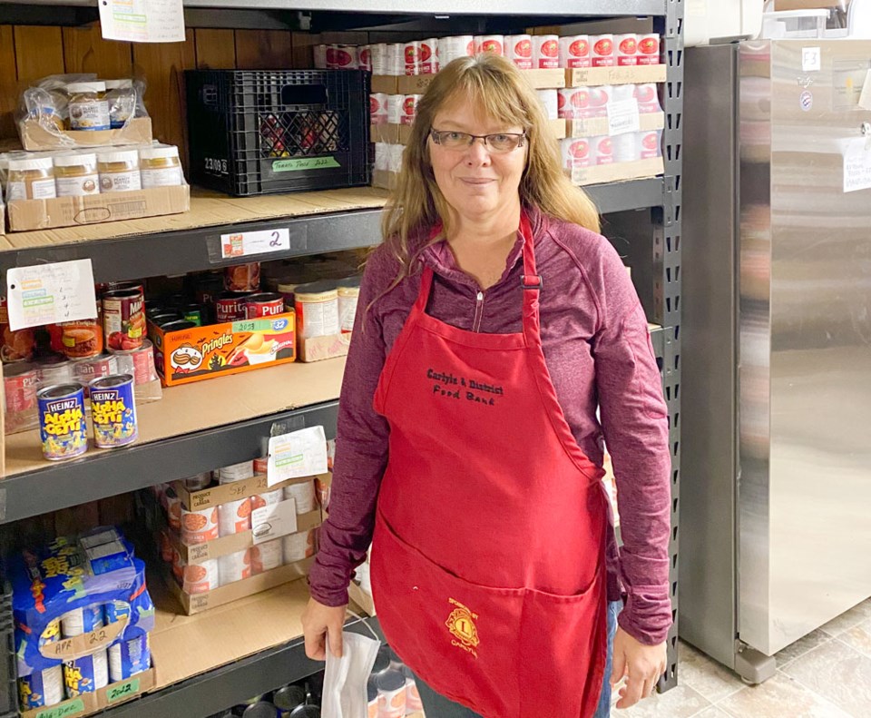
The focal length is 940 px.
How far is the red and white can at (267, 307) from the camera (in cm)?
200.6
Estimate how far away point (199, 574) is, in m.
2.00
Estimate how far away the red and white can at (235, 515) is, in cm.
202.0
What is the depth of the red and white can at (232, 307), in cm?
201.4
